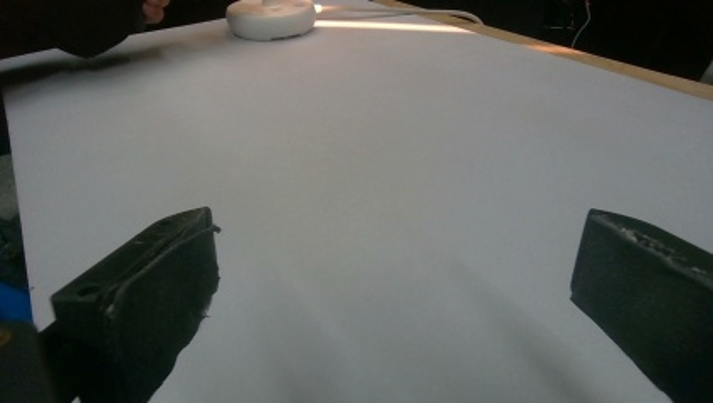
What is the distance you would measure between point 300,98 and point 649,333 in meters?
0.315

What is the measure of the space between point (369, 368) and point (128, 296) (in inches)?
4.49

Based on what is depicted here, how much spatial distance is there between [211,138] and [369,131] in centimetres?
12.6

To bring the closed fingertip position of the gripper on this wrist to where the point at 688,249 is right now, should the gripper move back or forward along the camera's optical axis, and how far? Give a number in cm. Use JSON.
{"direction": "back", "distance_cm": 4.3}

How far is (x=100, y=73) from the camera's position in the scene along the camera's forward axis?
395 millimetres

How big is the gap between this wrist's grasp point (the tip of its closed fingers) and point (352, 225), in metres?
0.103

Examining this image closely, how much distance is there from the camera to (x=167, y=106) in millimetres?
332

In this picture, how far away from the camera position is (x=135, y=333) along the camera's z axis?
0.062m

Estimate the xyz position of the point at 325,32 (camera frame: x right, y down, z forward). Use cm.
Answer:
(-4.1, -22.5, 48.6)

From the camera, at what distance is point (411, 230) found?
211 millimetres

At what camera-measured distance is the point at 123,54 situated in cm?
43.6

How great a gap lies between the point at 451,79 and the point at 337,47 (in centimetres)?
15.3

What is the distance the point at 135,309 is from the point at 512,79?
385mm

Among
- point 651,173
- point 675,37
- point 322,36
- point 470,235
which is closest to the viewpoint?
point 470,235

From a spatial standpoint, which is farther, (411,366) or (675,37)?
(675,37)

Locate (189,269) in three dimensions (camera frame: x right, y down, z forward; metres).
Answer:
(-0.035, 0.014, 0.077)

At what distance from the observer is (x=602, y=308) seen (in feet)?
0.268

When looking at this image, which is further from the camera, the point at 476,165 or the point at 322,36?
the point at 322,36

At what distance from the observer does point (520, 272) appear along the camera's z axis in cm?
18.7

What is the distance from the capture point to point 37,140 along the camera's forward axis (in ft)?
0.962

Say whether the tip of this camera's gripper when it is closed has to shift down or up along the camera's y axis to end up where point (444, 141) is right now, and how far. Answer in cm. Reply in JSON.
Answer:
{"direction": "up", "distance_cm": 5.2}

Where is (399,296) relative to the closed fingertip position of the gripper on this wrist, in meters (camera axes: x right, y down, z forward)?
(0.012, 0.040, 0.066)

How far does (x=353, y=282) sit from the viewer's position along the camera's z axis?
7.27 inches

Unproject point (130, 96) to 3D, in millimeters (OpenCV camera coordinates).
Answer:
(-217, -101, 349)

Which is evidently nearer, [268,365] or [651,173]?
[268,365]

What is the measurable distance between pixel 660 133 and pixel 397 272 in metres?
0.255

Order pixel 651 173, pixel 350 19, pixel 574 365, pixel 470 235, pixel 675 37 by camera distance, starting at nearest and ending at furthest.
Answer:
pixel 574 365 → pixel 470 235 → pixel 651 173 → pixel 350 19 → pixel 675 37
